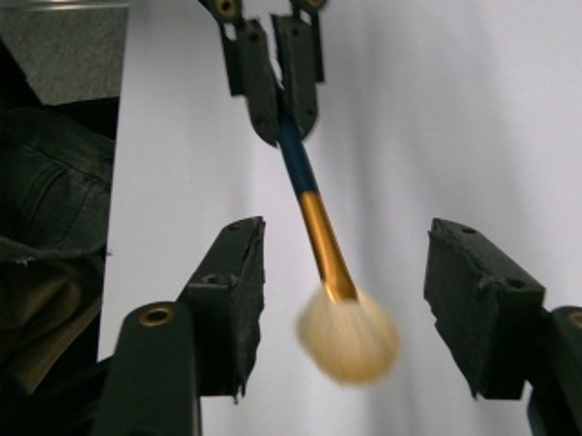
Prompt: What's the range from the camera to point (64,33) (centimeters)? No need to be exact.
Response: Approximately 103 cm.

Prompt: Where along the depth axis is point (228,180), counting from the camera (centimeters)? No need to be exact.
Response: The depth is 22 cm.

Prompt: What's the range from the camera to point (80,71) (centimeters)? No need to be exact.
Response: Depth: 99 cm.

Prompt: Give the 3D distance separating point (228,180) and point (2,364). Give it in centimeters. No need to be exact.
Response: ~22 cm

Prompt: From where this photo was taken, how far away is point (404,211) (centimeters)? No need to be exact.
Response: Roughly 21 cm from the viewpoint.

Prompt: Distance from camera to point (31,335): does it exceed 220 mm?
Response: Yep.

